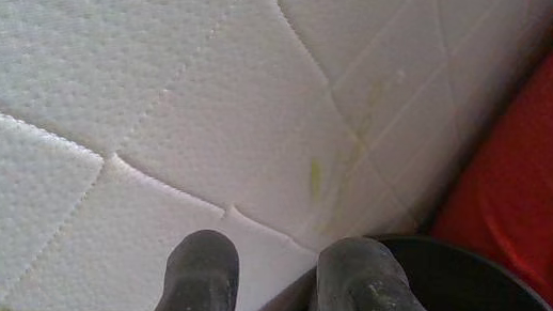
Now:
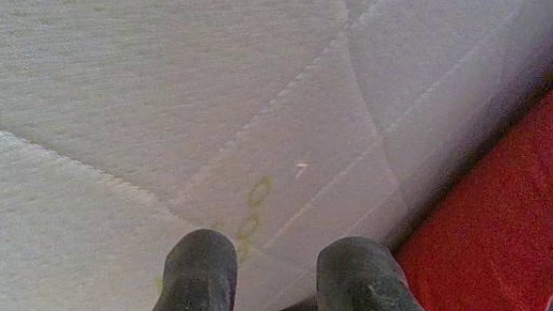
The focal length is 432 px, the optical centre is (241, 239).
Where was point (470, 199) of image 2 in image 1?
[520, 125]
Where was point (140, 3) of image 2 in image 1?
out of view
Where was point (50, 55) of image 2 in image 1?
out of view
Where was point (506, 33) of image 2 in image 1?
out of view
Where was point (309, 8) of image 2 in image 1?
out of view
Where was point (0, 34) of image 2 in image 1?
out of view
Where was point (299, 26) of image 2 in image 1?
out of view
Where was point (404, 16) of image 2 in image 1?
out of view
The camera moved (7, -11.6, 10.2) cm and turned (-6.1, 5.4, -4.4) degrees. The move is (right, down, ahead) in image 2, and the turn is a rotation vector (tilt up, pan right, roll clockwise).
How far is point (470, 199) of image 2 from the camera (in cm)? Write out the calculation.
Match in image 1: (520, 125)
Lens distortion: small
Without the rotation = (520, 125) rotated by (6.1, -5.4, 4.4) degrees = (482, 102)
Disparity in y = 102 - 199 = -97 px
Pixels from centre = 102 - 239 = -137 px
Depth = (focal length × move down - pixels from centre × move ahead) / disparity = (432 × (-11.6) - (-137) × 10.2) / (-97) = (-5011.2 - (-1397.4)) / (-97) = -3613.8 / (-97) = 37.3 cm
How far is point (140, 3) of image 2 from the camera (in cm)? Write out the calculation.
Match in image 1: out of view, so can't triangulate
Estimated depth ≈ 11.5 cm
